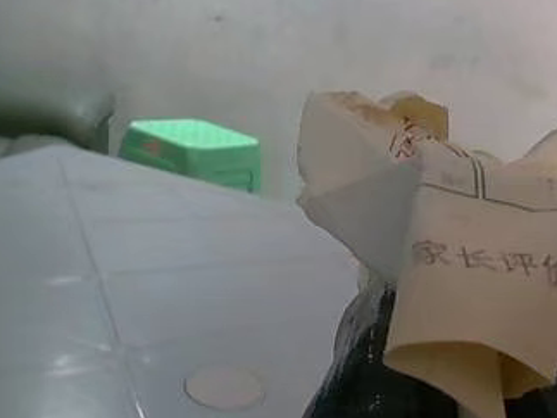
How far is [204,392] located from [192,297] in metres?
0.134

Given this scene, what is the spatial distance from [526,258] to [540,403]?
0.046 ft

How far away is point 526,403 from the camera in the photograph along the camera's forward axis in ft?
0.196

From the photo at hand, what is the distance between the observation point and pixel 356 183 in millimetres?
82

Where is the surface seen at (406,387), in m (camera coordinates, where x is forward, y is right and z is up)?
(0.060, 0.011, -0.016)

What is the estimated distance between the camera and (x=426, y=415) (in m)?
0.059

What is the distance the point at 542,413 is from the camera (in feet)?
0.193

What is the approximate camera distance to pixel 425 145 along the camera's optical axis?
0.077 meters

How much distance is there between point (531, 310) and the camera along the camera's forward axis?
2.46 inches

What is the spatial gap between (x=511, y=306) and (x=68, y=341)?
0.429m

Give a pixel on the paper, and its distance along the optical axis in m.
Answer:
[509, 263], 0.065 m

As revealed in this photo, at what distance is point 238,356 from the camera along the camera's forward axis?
46.5 cm

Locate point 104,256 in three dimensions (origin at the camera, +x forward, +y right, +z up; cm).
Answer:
(59.5, -14.1, -4.0)

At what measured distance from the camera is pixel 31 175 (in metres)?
0.791
